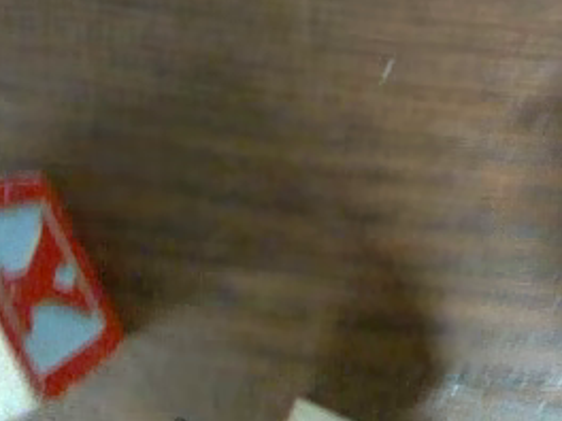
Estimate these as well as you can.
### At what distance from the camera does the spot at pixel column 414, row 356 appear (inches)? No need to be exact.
The spot at pixel column 414, row 356 sits about 4 inches away.

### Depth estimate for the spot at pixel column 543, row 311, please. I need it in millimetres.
That's 107 millimetres.

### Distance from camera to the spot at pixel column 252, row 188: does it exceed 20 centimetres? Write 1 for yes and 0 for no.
0

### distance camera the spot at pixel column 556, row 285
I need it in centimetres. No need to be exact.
It's roughly 11 centimetres from the lens.

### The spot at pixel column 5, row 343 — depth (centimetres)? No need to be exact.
Estimated at 9 centimetres.

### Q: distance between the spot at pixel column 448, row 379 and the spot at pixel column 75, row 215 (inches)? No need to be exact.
About 3 inches.

